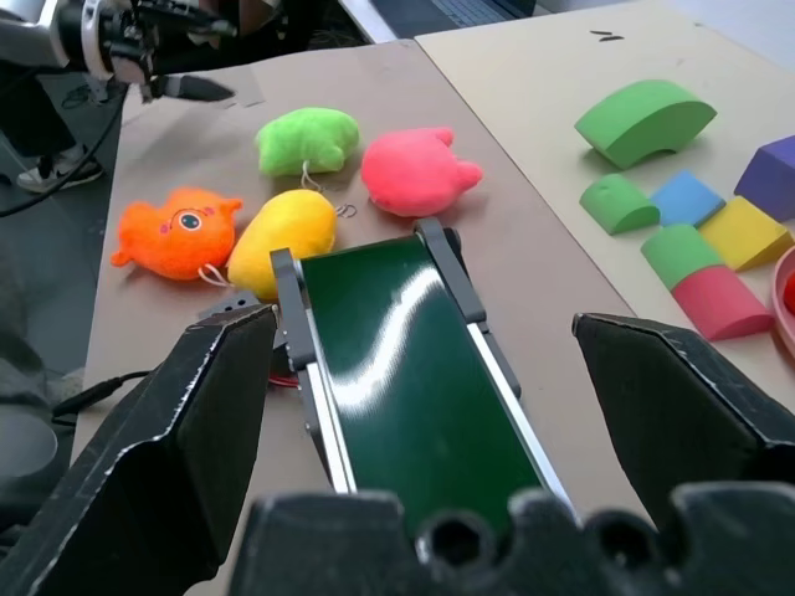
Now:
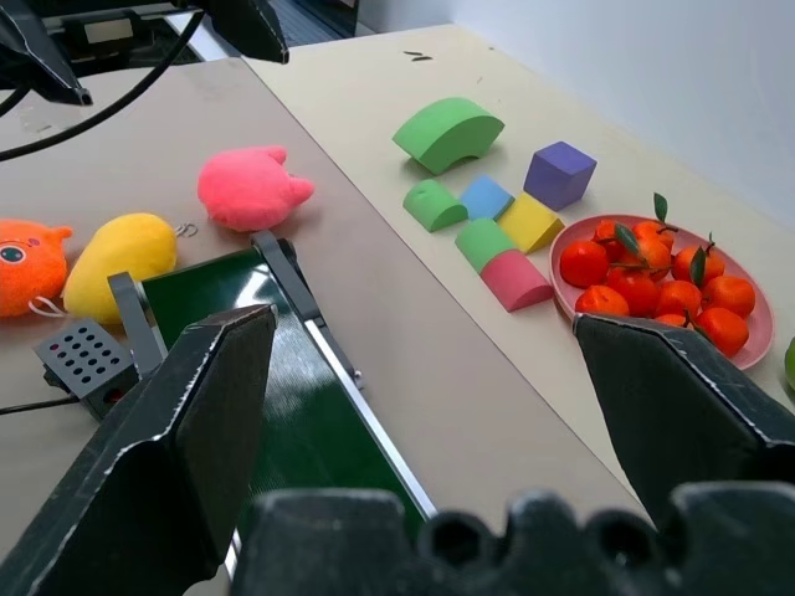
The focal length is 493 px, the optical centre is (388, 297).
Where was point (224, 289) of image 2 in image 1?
[381, 277]
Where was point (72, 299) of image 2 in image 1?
[235, 270]
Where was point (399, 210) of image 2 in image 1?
[574, 206]
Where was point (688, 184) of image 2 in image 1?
out of view
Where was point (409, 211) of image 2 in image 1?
[586, 209]
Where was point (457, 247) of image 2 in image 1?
[644, 256]
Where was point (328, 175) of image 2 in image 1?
[496, 163]
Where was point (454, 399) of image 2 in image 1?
hidden
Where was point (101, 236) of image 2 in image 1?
[267, 210]
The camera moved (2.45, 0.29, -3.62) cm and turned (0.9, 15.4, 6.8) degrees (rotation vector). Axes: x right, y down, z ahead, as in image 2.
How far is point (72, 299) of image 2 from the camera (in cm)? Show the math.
Same point in image 1: (235, 270)
Lens distortion: small
Corrected for the turn = (235, 270) rotated by (-0.9, -15.4, -6.8) degrees = (71, 304)
Disparity in y = 304 - 299 = 5 px, too small to triangulate
Estimated depth: about 36.1 cm
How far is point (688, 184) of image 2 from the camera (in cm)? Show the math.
Same point in image 1: out of view, so can't triangulate
Estimated depth: about 59.3 cm
